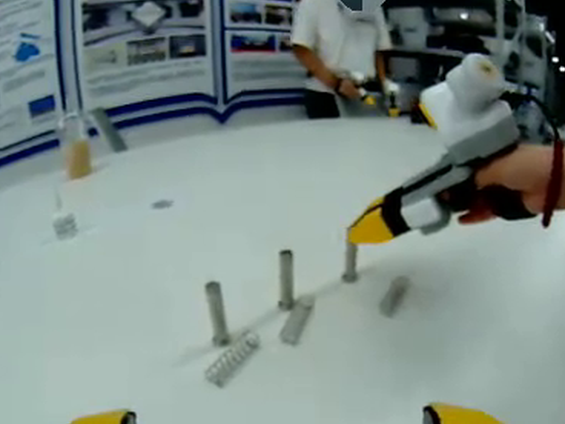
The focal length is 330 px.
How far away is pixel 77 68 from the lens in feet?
5.343

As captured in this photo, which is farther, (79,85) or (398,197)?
(79,85)

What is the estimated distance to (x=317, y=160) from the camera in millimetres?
758

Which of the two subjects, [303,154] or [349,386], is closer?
[349,386]

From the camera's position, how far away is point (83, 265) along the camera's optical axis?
0.361 meters

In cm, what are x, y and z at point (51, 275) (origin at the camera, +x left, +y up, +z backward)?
(30.0, -7.2, -33.9)

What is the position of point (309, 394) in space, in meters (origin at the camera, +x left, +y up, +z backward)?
(-0.020, -0.128, -0.204)

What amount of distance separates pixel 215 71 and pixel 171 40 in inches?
16.12

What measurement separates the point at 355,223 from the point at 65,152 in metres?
0.769

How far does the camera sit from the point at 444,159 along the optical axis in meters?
0.280

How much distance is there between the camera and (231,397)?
202 mm

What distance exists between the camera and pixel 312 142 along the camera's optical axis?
95.3 cm

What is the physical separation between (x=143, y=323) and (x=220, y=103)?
7.429 feet

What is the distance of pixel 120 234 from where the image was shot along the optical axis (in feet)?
1.436

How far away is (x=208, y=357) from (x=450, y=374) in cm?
19.8

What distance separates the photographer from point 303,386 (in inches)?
8.32

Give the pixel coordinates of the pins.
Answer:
(217, 312)

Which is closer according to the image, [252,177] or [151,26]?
[252,177]
